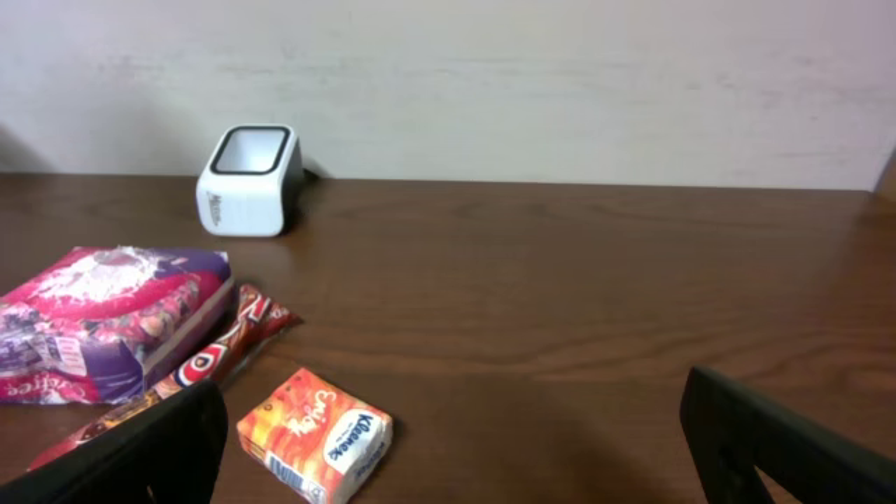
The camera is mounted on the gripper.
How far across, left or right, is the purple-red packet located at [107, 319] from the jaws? Close to 20.3 cm to the left.
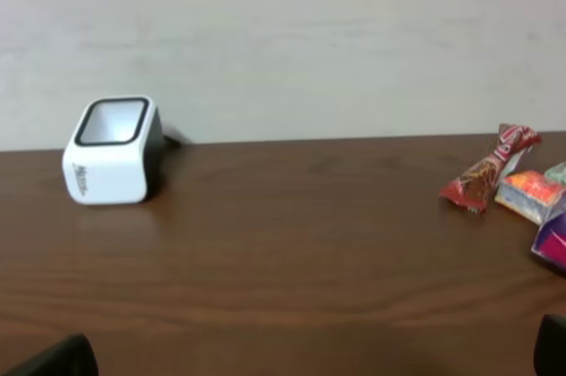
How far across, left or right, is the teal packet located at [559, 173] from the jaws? Close to 25.9 cm to the right.
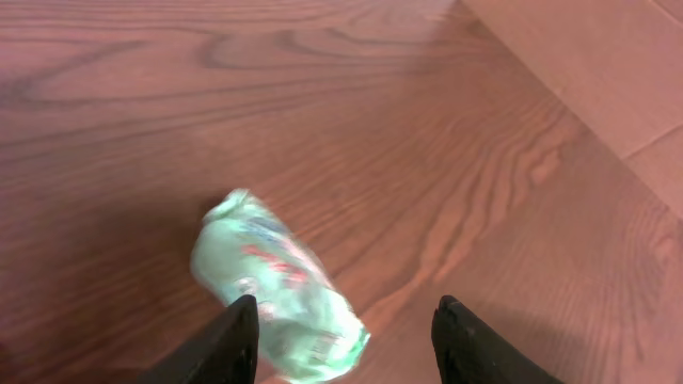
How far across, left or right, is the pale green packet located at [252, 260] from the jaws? Close to 4.4 cm to the left.
